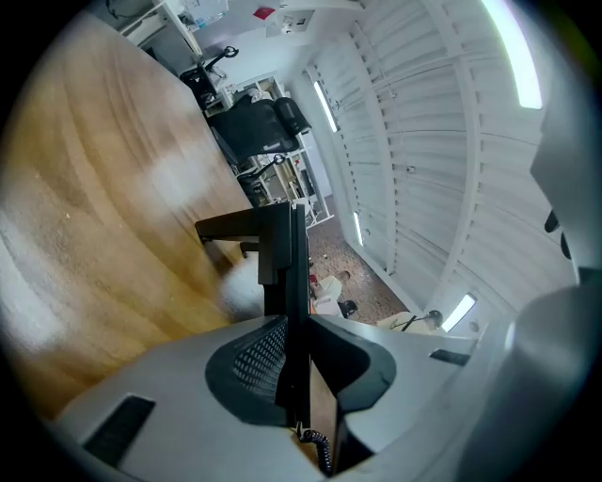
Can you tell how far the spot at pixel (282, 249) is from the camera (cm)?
Roughly 11.9 cm from the viewpoint.
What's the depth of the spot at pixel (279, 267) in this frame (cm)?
11.7 cm or so.
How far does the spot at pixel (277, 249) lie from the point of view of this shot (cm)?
It's roughly 11.9 cm from the lens.
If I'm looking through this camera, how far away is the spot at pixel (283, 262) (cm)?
Approximately 11.7 cm.
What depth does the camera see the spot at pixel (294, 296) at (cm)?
About 11.0 cm from the camera.
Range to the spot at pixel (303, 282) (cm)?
The depth is 11.2 cm.
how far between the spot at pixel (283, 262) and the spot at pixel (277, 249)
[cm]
~1.2 cm
